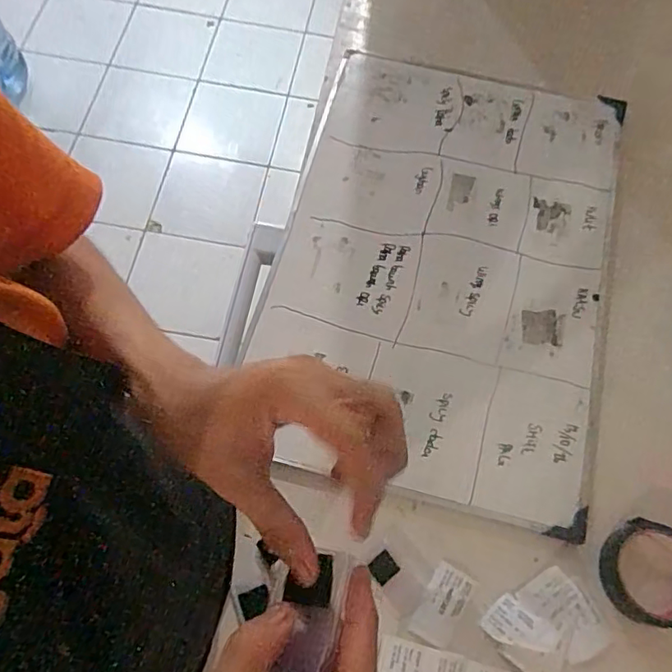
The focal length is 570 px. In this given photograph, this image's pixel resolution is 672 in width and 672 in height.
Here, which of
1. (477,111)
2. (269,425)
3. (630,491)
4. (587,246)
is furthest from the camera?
(477,111)

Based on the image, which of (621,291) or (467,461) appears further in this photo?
(621,291)

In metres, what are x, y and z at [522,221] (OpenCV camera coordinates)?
(0.229, -0.140, 0.703)

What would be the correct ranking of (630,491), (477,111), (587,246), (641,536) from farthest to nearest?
1. (477,111)
2. (587,246)
3. (630,491)
4. (641,536)

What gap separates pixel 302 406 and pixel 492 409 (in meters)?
0.37

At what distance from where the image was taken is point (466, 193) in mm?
723

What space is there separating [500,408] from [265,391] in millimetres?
386

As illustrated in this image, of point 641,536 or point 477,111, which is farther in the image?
point 477,111

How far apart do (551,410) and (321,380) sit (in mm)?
399

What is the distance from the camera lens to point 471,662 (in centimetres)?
50.2

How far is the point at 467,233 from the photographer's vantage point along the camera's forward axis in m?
0.70

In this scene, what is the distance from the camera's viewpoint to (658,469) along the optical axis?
62.2cm

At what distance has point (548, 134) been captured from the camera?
0.76m

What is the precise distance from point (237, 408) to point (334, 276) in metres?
0.40

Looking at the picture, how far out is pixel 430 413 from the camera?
0.60 meters

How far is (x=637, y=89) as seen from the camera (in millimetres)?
819

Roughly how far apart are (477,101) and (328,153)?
8.46 inches

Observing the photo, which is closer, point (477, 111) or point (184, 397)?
point (184, 397)

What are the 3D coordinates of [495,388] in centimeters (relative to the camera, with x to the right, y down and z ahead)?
(17.5, 5.8, 61.9)

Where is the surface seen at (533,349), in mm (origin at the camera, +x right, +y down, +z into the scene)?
(223, 15, 639)

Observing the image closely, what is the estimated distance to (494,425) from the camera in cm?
59.9

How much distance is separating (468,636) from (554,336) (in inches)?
13.02

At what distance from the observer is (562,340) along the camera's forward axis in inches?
25.37
